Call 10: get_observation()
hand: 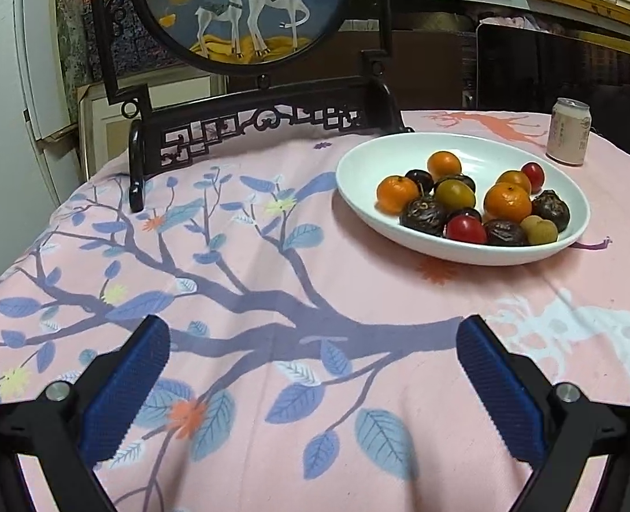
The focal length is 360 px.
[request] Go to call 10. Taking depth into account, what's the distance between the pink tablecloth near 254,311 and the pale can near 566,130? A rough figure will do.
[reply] approx. 47 cm
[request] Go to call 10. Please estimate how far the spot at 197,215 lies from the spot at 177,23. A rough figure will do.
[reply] approx. 24 cm
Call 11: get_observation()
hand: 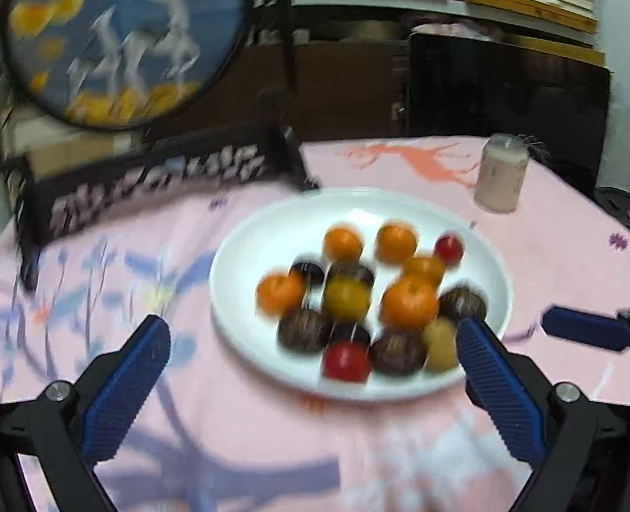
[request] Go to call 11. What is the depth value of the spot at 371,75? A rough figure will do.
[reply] approx. 104 cm
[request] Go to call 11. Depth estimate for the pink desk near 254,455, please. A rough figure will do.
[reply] approx. 20 cm
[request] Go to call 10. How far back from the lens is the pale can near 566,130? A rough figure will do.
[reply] approx. 39 cm
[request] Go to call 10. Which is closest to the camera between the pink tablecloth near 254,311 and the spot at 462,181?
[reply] the pink tablecloth near 254,311
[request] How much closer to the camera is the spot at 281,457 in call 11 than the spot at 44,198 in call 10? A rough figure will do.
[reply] 85 cm
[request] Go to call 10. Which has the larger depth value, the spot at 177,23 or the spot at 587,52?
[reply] the spot at 587,52
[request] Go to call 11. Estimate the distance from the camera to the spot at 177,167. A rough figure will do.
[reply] approx. 41 cm
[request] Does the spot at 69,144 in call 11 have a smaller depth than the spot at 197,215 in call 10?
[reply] nope
